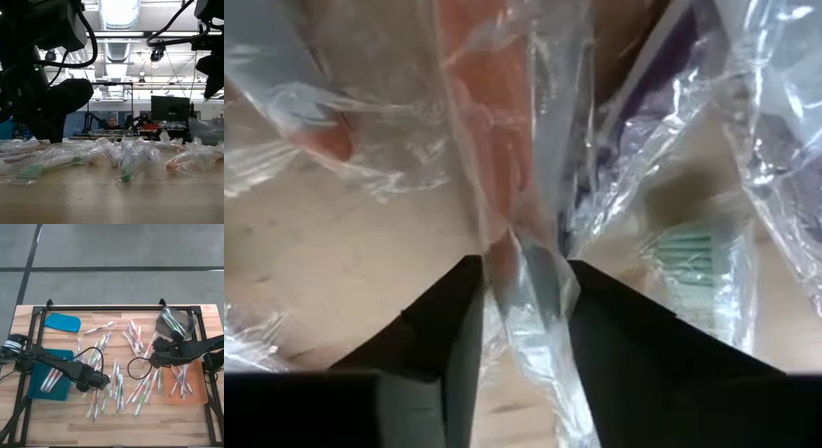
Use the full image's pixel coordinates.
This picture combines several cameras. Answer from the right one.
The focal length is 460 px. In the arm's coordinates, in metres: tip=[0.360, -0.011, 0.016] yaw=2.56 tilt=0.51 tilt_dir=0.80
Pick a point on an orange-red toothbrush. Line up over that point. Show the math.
Orange-red toothbrush: at (497, 118)
Spot straight below the gripper: (525, 276)
Offset right in the picture ~ -0.008 m
Offset up in the picture ~ 0.045 m
Picture right, in the arm's axes = (cos(yaw), sin(yaw)) = (cos(2.56), sin(2.56)) = (-0.836, 0.549)
Picture up, in the arm's axes = (-sin(yaw), cos(yaw)) = (-0.549, -0.836)
Move = offset right * picture right + offset up * picture up = -0.008 * (-0.836, 0.549) + 0.045 * (-0.549, -0.836) = (-0.018, -0.042) m
Target = tip + move = (0.360, -0.011) + (-0.018, -0.042) = (0.342, -0.053) m
Length of the move = sqrt((-0.018)**2 + (-0.042)**2) = 0.046 m
Already lined up (within 0.02 m)? 0.046 >= 0.02, so no
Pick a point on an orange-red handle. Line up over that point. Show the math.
Orange-red handle: at (486, 64)
Spot straight below the gripper: (525, 276)
Offset right in the picture ~ -0.010 m
Offset up in the picture ~ 0.055 m
Picture right, in the arm's axes = (cos(yaw), sin(yaw)) = (cos(2.56), sin(2.56)) = (-0.836, 0.549)
Picture up, in the arm's axes = (-sin(yaw), cos(yaw)) = (-0.549, -0.836)
Move = offset right * picture right + offset up * picture up = -0.010 * (-0.836, 0.549) + 0.055 * (-0.549, -0.836) = (-0.022, -0.051) m
Target = tip + move = (0.360, -0.011) + (-0.022, -0.051) = (0.338, -0.062) m
Length of the move = sqrt((-0.022)**2 + (-0.051)**2) = 0.056 m
Already lined up (within 0.02 m)? 0.056 >= 0.02, so no
